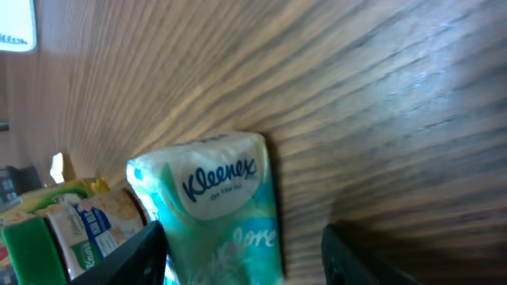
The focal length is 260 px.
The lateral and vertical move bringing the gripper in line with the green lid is 6 inches left and 3 inches down.
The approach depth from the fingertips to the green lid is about 2 inches.
